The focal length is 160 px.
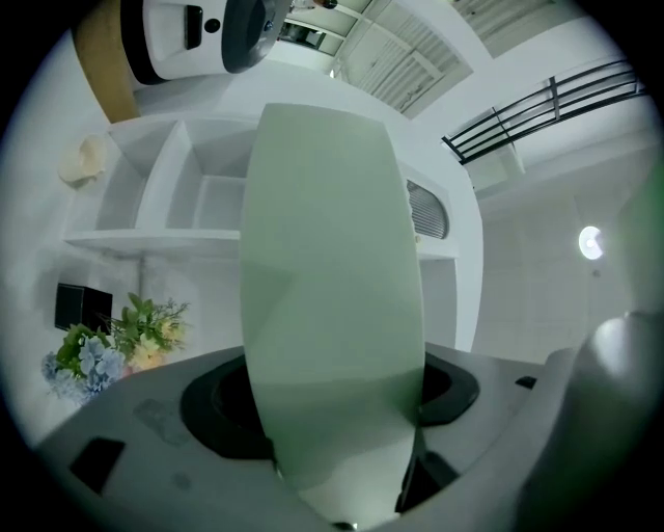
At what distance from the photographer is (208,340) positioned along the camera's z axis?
356 millimetres

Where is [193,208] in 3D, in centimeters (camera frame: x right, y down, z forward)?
(-43.7, -17.6, 37.4)

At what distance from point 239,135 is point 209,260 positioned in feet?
1.118

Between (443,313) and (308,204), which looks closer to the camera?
(308,204)

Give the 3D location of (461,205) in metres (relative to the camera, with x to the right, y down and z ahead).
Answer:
(1.267, -0.594, 1.250)

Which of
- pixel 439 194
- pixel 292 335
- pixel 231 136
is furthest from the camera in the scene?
pixel 439 194

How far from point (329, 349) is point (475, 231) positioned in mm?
2180

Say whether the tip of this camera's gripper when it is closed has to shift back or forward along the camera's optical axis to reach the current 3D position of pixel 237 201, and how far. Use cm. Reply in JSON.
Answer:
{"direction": "forward", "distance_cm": 32.5}

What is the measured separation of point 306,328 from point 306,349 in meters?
0.010

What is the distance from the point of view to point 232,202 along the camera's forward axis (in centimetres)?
42.9

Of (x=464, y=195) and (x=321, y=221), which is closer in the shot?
(x=321, y=221)

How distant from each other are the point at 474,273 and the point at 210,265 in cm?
199.7

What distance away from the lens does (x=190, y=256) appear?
0.352m

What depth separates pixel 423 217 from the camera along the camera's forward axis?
0.439 m

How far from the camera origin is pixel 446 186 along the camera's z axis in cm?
111.5

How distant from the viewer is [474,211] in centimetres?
153.4

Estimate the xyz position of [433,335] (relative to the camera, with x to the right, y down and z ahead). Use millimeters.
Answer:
(415, 294, 559)

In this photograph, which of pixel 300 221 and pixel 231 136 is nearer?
pixel 300 221

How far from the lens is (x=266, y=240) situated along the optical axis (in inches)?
2.86

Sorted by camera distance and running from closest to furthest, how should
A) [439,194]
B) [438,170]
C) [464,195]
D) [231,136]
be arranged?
[231,136], [439,194], [438,170], [464,195]

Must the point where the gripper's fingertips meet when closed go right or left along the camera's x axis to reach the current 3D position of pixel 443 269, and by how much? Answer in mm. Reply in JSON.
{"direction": "right", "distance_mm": 428}

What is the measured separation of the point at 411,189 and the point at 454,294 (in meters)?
0.419

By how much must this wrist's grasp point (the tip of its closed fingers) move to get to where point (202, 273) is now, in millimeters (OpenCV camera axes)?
(-383, -28, 261)

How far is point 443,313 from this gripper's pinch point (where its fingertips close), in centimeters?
62.1

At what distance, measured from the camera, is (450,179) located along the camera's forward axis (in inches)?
48.03

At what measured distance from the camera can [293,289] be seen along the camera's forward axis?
0.071 m

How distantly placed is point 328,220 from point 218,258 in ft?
1.476
